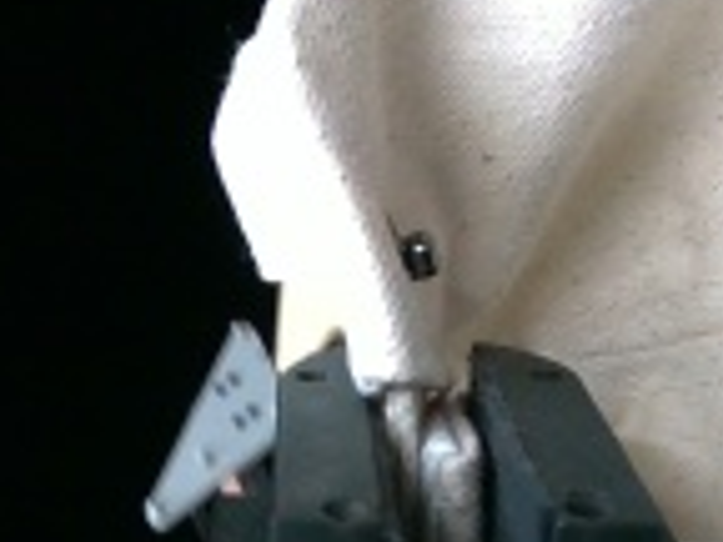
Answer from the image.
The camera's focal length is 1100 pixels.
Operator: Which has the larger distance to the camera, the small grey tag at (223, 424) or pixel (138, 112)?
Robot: pixel (138, 112)
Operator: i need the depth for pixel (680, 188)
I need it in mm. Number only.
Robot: 167
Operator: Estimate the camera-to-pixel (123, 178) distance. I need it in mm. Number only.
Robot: 1296
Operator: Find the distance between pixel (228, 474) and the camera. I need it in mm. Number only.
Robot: 430
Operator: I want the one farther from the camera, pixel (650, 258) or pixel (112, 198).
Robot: pixel (112, 198)
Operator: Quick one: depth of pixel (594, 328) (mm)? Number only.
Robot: 169
